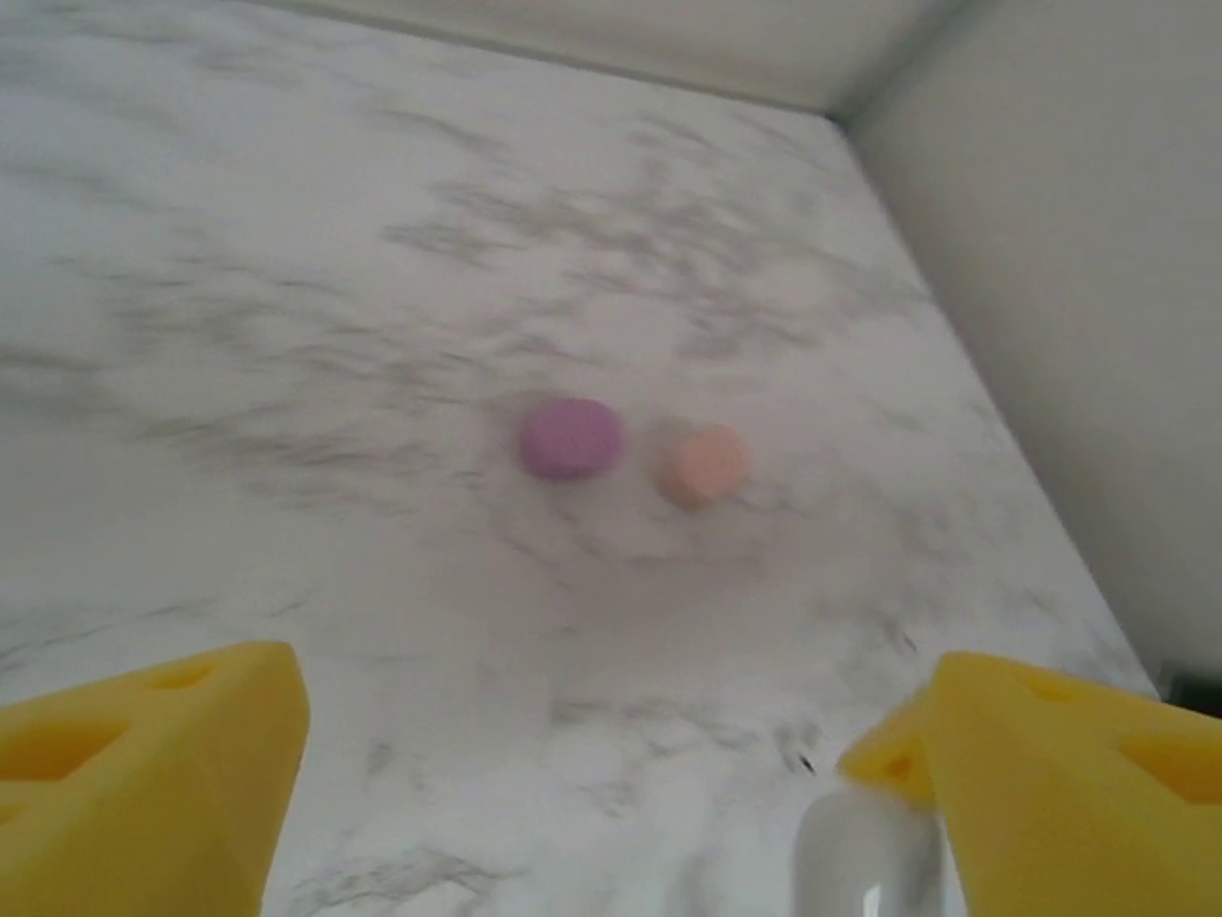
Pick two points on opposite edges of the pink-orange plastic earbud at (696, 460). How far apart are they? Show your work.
True span ≈ 4.4 cm
Edge pixels: (677, 441), (730, 494)
Span in pixels = √((730 − 677)² + (494 − 441)²) = 75 px
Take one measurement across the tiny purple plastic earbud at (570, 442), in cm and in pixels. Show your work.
True span ≈ 4.4 cm
Edge pixels: (570, 398), (570, 478)
Span in pixels = 478 − 398 = 80 px
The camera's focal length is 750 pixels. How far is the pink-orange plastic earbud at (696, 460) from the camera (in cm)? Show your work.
Distance = focal length × true span / span in pixels = 750 × 4.4 / 75 = 44.0 cm
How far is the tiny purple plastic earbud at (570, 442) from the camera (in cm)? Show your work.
Distance = focal length × true span / span in pixels = 750 × 4.4 / 80 = 41.3 cm
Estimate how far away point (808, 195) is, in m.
0.70
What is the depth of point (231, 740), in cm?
7.9
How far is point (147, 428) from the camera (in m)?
0.31
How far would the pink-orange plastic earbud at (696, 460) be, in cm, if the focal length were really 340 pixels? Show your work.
Distance = focal length × true span / span in pixels = 340 × 4.4 / 75 = 19.9 cm
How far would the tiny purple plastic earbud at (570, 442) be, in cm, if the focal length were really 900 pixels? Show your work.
Distance = focal length × true span / span in pixels = 900 × 4.4 / 80 = 49.5 cm
